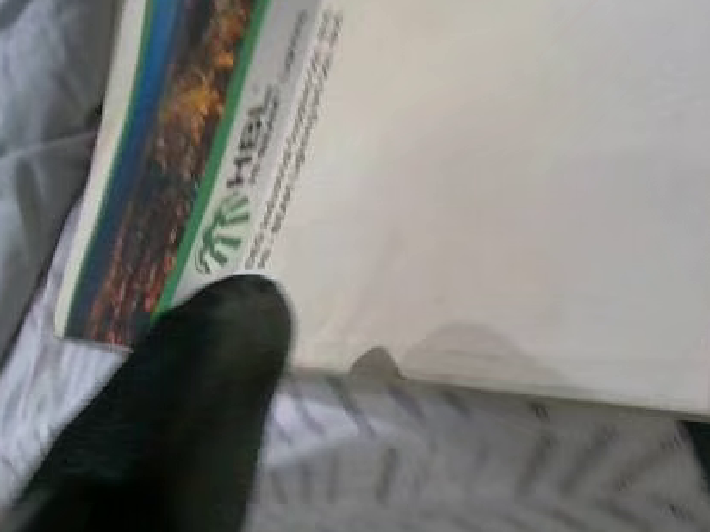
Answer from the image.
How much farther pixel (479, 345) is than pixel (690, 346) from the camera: 3.2 centimeters.
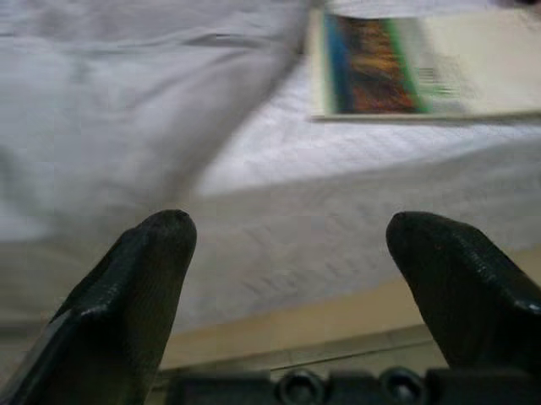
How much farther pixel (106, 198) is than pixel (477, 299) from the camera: 16.2 centimeters.
